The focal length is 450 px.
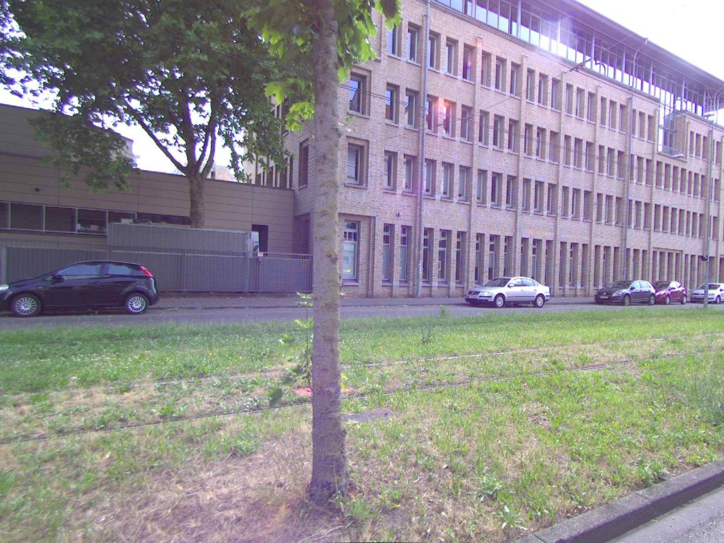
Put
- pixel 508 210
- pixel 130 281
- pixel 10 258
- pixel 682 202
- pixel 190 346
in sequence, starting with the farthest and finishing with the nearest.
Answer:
pixel 682 202 → pixel 508 210 → pixel 10 258 → pixel 130 281 → pixel 190 346

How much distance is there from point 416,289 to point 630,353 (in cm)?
1523

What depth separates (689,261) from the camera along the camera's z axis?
125 ft

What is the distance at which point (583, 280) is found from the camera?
3056cm

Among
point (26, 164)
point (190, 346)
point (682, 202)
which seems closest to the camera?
point (190, 346)

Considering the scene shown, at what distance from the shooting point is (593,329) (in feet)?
35.3

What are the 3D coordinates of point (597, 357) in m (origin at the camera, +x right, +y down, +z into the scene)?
(4.08, 1.44, 7.54)

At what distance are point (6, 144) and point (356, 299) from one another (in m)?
17.6

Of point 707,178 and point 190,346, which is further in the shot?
point 707,178

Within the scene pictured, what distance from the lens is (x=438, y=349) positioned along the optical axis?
25.9 ft

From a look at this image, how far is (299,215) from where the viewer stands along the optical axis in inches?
894

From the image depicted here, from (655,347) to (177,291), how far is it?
1594 cm

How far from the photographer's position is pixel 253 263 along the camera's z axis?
1932 cm

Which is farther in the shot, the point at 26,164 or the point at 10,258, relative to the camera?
the point at 26,164

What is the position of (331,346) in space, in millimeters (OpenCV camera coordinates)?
(-485, 1189, 7310)

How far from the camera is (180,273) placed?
1796 cm

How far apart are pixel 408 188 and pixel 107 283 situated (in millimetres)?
15166

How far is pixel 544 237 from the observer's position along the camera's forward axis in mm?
28974

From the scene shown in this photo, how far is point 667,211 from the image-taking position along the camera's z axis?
35.8 metres

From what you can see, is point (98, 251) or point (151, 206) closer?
point (98, 251)

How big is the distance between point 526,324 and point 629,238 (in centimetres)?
2766

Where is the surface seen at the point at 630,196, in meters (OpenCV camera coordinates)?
(20.40, -5.45, 33.08)

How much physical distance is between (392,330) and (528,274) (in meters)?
21.2
